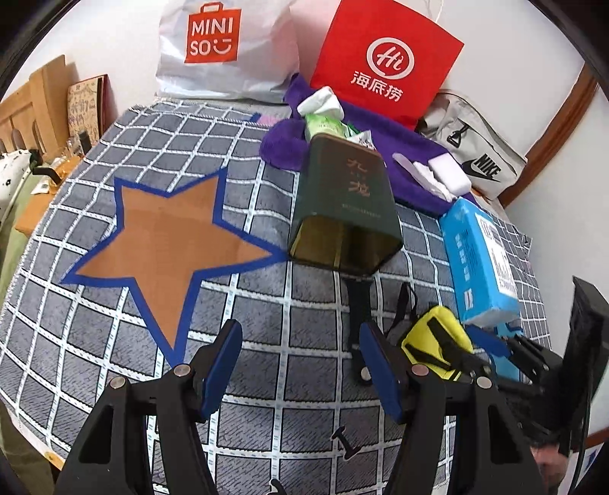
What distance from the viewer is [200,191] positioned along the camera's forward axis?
20.4 cm

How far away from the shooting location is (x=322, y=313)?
181 mm

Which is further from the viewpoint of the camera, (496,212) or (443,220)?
(496,212)

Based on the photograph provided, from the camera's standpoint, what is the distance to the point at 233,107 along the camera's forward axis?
0.956 feet

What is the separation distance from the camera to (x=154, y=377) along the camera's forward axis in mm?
121

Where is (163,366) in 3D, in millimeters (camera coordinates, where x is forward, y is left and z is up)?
(127, 93, -69)

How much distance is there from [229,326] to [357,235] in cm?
10.5

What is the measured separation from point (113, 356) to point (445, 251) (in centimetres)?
37.0

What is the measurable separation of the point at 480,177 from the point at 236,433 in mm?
629

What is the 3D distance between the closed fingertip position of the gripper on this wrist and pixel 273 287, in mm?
57

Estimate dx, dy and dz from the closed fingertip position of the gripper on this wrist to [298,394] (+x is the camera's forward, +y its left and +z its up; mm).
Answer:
(14, 2, -55)

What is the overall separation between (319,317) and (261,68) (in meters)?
0.349

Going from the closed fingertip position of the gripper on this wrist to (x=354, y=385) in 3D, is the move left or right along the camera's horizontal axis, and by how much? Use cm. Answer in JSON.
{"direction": "right", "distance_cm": 4.1}

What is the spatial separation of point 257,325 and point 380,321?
106 millimetres

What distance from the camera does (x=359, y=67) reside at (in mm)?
285

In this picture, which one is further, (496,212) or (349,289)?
(496,212)

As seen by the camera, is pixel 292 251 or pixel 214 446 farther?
pixel 292 251

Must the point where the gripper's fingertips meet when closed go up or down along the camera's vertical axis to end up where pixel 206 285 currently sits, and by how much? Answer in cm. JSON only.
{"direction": "up", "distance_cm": 1.9}

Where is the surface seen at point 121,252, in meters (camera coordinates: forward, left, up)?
(0.152, 0.148, 0.010)

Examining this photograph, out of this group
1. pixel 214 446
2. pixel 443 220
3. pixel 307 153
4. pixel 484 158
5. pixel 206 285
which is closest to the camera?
pixel 214 446

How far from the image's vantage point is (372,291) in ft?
0.669

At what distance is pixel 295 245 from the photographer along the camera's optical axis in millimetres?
180

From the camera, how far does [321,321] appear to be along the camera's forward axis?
0.176m

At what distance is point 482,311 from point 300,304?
19.1 cm

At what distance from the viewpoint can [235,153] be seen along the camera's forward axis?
24.4 centimetres

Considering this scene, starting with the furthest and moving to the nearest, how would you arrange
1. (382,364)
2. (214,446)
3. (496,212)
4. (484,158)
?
(496,212), (484,158), (214,446), (382,364)

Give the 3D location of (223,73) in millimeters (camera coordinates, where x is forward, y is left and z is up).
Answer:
(245, 114, 283)
